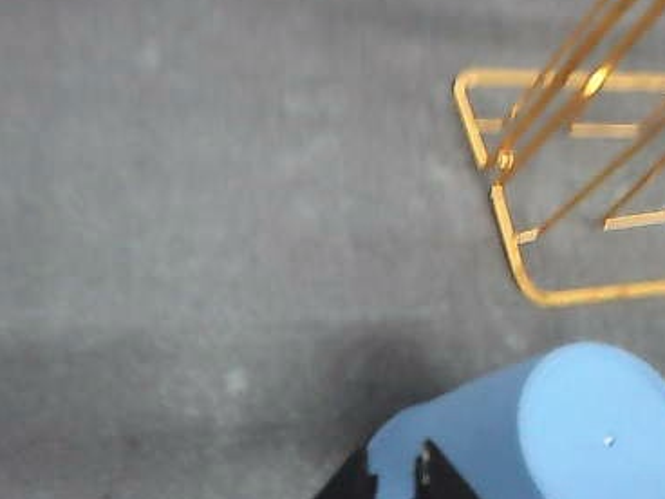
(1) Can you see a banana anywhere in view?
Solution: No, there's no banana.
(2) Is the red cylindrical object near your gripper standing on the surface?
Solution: The cylindrical object is blue, not red.
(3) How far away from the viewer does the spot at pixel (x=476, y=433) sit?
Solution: 9.3 inches.
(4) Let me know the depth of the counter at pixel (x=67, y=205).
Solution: 13.2 inches.
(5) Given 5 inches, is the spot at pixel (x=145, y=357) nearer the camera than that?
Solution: No.
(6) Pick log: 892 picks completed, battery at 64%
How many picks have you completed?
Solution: 892 picks
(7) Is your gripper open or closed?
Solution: Slightly open, with a narrow gap.
